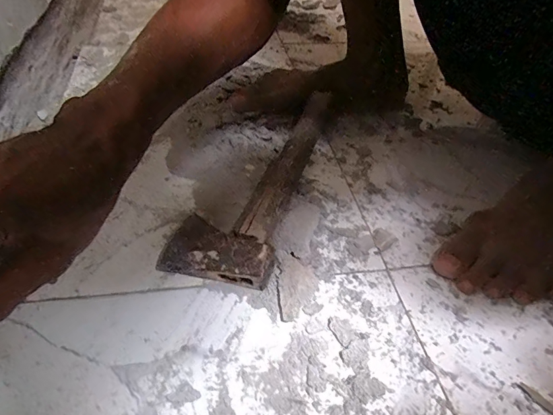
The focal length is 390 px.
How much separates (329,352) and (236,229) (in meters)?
0.130

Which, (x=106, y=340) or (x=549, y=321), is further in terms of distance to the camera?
(x=549, y=321)

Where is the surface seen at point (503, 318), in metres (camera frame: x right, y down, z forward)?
(0.189, 0.093, 0.338)

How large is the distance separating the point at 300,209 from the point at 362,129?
17.6 centimetres

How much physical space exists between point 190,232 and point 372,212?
189 millimetres

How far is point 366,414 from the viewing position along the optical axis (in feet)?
0.894

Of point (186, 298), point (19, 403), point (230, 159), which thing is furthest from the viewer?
point (230, 159)

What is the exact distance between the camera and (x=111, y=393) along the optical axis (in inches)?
10.40

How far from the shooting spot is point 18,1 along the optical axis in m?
0.409

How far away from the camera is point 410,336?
31.9 centimetres

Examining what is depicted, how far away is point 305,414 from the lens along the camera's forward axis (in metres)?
0.268

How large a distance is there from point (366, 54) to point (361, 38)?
0.069ft

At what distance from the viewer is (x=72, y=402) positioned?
258 millimetres

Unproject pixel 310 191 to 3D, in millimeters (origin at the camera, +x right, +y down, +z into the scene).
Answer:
(37, -17, 424)

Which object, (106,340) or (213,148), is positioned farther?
(213,148)

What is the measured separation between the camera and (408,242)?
0.391 meters

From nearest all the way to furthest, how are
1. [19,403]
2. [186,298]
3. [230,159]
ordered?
[19,403], [186,298], [230,159]

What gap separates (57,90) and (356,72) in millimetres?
399

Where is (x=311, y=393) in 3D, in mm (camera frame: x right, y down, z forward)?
(24, 132, 278)

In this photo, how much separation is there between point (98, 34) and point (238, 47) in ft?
1.503

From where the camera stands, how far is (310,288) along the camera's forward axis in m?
0.335

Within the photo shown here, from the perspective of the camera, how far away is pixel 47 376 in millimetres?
268

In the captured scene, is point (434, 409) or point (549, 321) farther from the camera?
point (549, 321)
